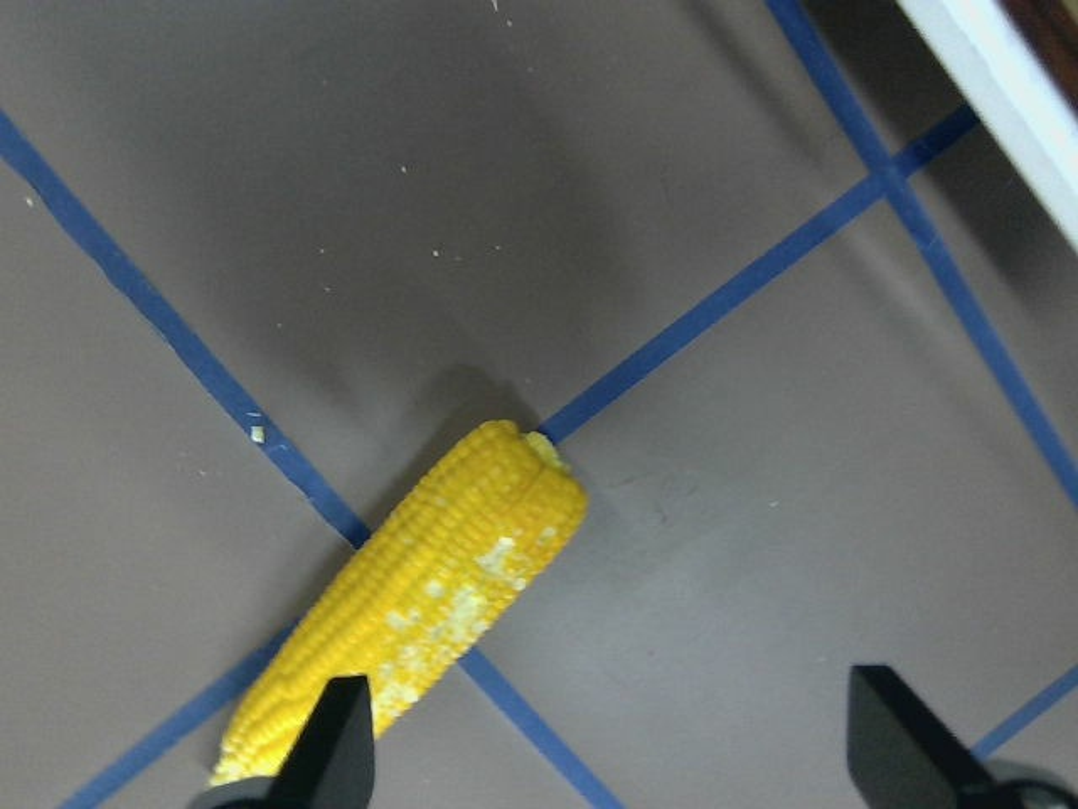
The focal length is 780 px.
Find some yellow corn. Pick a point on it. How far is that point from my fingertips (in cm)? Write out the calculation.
Where the fingertips would meet: at (604, 688), depth ≈ 16.0 cm
Yellow corn: at (489, 518), depth ≈ 25.2 cm
Ahead = object depth - fingertip depth = 25.2 - 16.0 = 9.2 cm
Right of the fingertips ≈ -3.0 cm
Down from the fingertips ≈ -2.2 cm
Distance = √(ahead² + right² + down²) = √(9.2² + (-3.0)² + (-2.2)²) = 9.9 cm
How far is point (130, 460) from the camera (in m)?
0.278
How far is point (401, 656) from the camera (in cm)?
25.6
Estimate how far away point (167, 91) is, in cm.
25.7
